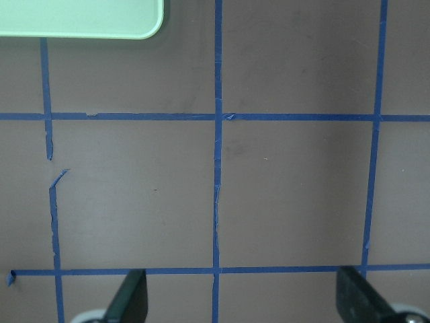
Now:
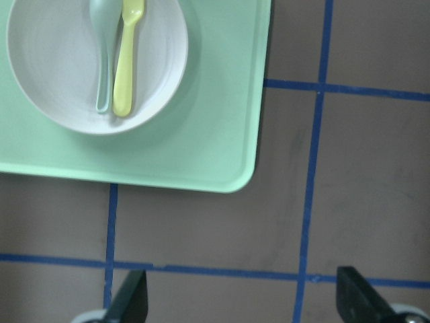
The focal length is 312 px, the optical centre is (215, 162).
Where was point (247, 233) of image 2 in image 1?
[166, 79]
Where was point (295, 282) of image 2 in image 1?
[213, 121]
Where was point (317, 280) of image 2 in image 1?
[232, 118]
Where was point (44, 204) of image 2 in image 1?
out of view
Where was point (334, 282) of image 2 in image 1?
[250, 121]
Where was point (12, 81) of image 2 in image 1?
out of view
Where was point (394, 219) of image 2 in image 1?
[296, 58]
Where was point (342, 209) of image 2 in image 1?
[249, 52]
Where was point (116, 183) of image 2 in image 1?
[44, 37]
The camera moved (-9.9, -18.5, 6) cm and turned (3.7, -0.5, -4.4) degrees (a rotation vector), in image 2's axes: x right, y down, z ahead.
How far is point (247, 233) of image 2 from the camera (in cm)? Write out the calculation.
In image 1: (166, 79)
Lens distortion: small
With the camera's turn undone = (166, 79) rotated by (-3.7, 0.5, 4.4) degrees = (175, 97)
Parallax in y = 97 − 233 = -136 px
Pixels from centre = 97 − 162 = -65 px
Depth = (focal length × move down − pixels from centre × move ahead) / parallax = (312 × (-18.5) − (-65) × 6) / (-136) = (-5772 − (-390)) / (-136) = -5382 / (-136) = 39.6 cm
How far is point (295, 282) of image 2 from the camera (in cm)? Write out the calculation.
In image 1: (213, 121)
Lens distortion: small
With the camera's turn undone = (213, 121) rotated by (-3.7, 0.5, 4.4) degrees = (218, 141)
Parallax in y = 141 − 282 = -141 px
Pixels from centre = 141 − 162 = -21 px
Depth = (focal length × move down − pixels from centre × move ahead) / parallax = (312 × (-18.5) − (-21) × 6) / (-141) = (-5772 − (-126)) / (-141) = -5646 / (-141) = 40.0 cm
